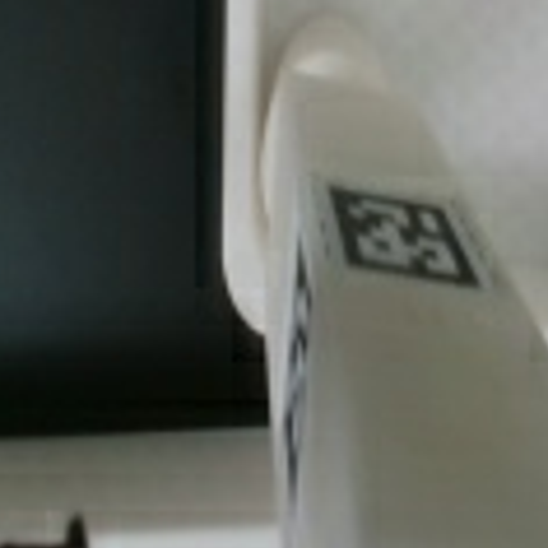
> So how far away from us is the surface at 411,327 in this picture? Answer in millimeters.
~92 mm
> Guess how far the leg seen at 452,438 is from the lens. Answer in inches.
~3.0 in
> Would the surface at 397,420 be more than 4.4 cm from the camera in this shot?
yes
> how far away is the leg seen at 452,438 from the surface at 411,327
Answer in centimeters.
~1.7 cm
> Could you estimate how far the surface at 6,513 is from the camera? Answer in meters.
~0.209 m
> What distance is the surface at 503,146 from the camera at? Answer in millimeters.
~199 mm
